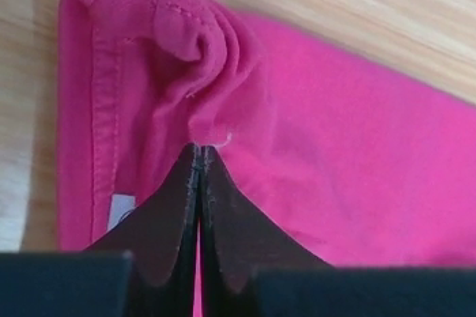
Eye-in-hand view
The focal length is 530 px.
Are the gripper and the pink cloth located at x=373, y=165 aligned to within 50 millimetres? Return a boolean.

false

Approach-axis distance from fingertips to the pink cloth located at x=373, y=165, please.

0.053 metres

